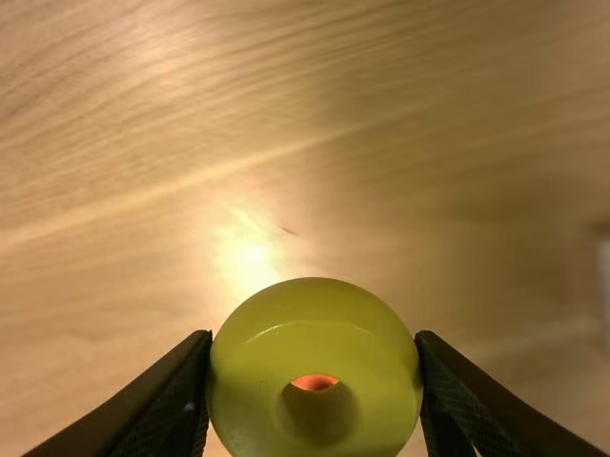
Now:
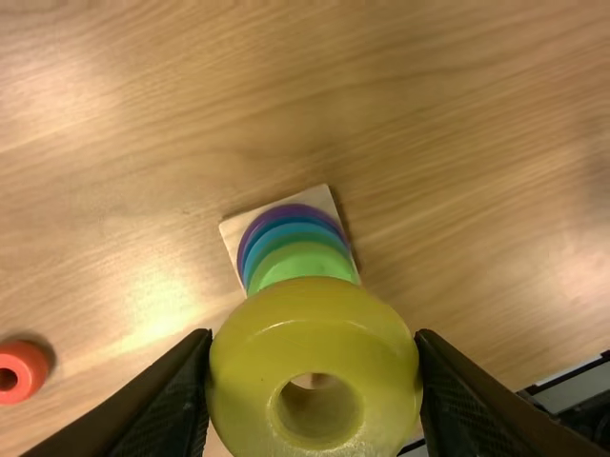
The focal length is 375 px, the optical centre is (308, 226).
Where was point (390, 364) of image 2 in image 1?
moved
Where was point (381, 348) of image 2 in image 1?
moved
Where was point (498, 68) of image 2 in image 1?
out of view
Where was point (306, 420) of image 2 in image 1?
moved
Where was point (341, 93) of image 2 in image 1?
out of view
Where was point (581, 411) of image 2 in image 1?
out of view
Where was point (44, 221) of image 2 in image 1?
[364, 216]
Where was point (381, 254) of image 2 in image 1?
out of view
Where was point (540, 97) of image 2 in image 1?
out of view
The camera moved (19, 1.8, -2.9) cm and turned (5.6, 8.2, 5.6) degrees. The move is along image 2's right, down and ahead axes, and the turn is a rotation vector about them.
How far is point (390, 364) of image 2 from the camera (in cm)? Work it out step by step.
Same point in image 1: it moved, so can't triangulate
Depth by eye ≈ 7.3 cm
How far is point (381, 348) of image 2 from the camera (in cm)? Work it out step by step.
Same point in image 1: it moved, so can't triangulate
Depth by eye ≈ 7.2 cm
